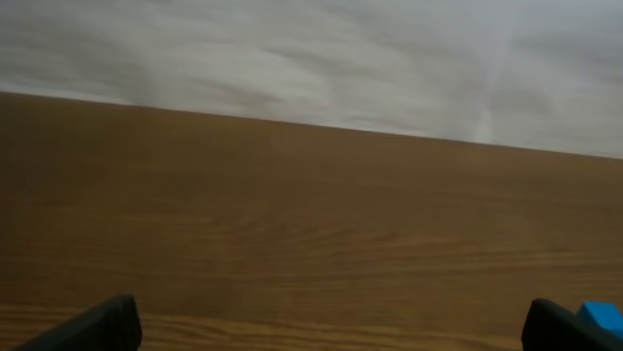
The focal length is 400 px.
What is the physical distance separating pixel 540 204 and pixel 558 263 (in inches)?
4.62

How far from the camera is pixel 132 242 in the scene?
363 mm

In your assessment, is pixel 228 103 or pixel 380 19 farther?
pixel 228 103

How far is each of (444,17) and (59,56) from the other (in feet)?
1.800

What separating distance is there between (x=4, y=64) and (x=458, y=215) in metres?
0.660

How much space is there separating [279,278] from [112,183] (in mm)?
226

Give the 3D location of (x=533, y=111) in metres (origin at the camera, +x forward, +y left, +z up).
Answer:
(0.613, -0.349, 0.100)

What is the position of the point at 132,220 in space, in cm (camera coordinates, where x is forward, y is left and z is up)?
(38.9, 17.1, -4.3)

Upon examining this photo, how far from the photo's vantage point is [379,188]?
485 mm

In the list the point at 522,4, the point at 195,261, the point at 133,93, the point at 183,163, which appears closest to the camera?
the point at 195,261

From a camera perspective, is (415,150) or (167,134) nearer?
(167,134)

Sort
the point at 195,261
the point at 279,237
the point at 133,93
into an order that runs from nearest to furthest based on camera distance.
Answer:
the point at 195,261
the point at 279,237
the point at 133,93

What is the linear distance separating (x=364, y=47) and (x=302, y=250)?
330 mm

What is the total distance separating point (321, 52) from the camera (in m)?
0.574

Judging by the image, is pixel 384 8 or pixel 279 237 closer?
pixel 279 237

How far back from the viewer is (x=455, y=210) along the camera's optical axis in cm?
46.0

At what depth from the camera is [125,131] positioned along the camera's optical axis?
1.802 feet

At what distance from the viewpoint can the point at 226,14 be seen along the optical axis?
0.550m

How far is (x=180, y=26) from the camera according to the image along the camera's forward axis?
559 millimetres

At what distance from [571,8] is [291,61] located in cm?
39.7

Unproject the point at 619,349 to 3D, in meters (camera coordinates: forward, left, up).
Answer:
(0.067, -0.054, -0.030)

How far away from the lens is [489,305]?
0.336 metres

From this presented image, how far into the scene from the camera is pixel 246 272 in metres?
0.346
